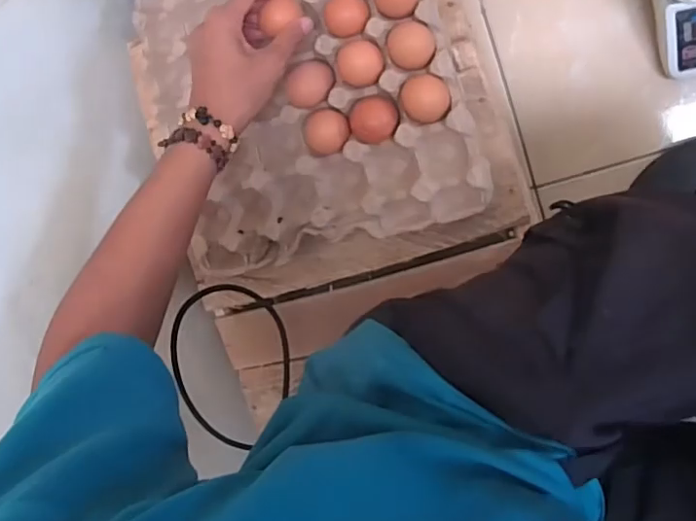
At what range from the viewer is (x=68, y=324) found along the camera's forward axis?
369mm

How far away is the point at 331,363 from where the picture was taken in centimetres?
44.6

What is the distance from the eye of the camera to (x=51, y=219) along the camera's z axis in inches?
19.38

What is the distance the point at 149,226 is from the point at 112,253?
0.107 ft

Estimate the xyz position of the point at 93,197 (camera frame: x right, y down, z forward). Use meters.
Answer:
(-0.256, -0.053, 0.560)

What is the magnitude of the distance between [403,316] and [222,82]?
0.223 m

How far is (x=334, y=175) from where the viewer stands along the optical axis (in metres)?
0.552

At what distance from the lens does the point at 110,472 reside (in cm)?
21.8

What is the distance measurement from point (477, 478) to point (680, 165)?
0.516 metres

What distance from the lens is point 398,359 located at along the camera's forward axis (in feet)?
1.343

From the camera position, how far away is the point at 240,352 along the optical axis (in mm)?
661

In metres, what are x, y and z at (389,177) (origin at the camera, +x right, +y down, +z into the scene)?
(0.037, -0.076, 0.544)

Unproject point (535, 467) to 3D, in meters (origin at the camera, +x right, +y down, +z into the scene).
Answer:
(0.117, 0.141, 0.366)

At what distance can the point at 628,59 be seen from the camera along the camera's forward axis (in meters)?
0.633

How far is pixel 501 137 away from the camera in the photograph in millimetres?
518
